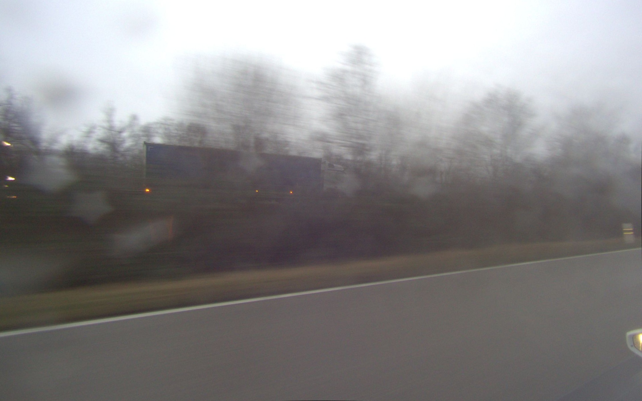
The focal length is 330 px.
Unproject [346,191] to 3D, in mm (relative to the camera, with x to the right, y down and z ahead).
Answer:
(873, -403, 12277)

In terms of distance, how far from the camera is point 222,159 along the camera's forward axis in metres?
9.78

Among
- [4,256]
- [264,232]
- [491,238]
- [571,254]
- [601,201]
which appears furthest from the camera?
[601,201]

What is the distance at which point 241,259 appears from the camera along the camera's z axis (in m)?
10.5

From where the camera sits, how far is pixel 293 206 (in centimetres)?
1037

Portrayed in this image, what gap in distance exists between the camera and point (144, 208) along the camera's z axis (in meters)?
9.70

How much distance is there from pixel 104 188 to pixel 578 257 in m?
13.1

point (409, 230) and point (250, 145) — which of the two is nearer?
point (250, 145)

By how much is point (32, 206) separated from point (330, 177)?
766 centimetres

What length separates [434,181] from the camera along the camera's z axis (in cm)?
1382

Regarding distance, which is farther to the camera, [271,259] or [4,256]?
[271,259]

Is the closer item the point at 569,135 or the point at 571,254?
the point at 571,254

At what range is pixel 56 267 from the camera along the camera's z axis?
7002 millimetres

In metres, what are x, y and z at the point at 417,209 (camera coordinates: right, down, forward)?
(3.74, 0.25, 13.05)

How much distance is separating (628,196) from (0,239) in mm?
34396

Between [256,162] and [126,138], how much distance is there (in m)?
15.6

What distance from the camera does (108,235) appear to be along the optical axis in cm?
850

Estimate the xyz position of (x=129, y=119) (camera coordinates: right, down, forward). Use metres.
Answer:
(-12.52, -5.20, 21.27)

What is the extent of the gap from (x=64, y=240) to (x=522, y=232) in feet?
69.1

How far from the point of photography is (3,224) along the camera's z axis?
287 inches

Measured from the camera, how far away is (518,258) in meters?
8.97

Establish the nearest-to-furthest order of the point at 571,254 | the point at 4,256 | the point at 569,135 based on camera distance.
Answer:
the point at 4,256 → the point at 571,254 → the point at 569,135

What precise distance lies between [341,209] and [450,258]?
12.3 ft
